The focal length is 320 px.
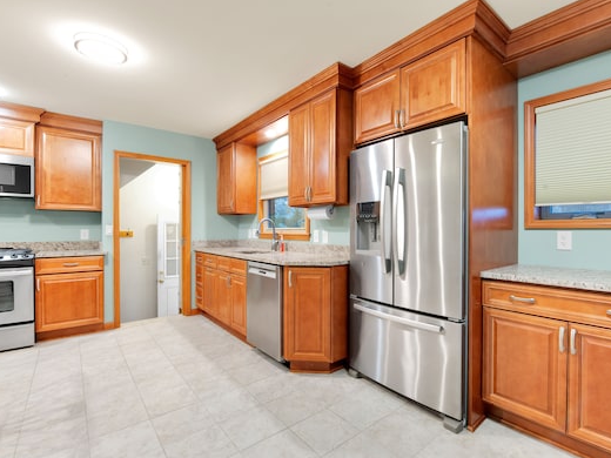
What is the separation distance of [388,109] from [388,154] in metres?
0.37

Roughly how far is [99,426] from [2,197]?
10.6ft

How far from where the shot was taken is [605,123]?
6.24 feet

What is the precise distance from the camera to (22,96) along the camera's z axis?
134 inches

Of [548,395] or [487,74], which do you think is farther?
[487,74]

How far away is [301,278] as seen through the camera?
104 inches

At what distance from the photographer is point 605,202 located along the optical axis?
192 centimetres

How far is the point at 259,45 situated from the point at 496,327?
2503mm

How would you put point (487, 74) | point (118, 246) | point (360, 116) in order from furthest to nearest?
1. point (118, 246)
2. point (360, 116)
3. point (487, 74)

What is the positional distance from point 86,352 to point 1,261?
1.22 meters

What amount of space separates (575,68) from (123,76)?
11.5ft

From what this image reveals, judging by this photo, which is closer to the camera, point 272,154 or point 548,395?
point 548,395

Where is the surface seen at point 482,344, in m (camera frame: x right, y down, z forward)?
(1.12, 0.73, 1.94)

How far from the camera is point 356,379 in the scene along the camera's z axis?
2519 mm

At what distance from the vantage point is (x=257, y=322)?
9.93ft

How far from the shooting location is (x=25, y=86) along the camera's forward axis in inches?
123

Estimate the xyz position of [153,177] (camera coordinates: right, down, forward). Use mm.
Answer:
(-2606, -881, 5679)

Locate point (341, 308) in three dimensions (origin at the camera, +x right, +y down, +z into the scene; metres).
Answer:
(0.31, 0.66, 2.63)

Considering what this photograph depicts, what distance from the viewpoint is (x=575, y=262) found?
6.60 feet

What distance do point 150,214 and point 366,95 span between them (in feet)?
14.7

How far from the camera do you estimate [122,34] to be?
2.26m

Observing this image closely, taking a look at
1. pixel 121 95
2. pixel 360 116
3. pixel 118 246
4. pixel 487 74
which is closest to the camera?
pixel 487 74

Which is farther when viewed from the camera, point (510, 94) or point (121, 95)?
point (121, 95)
